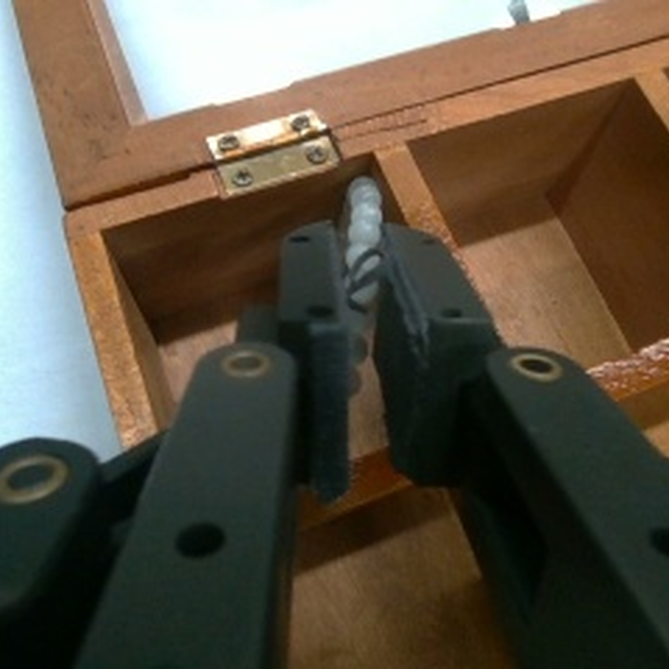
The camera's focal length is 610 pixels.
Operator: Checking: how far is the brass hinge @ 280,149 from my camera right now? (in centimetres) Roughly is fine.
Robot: 12 cm.
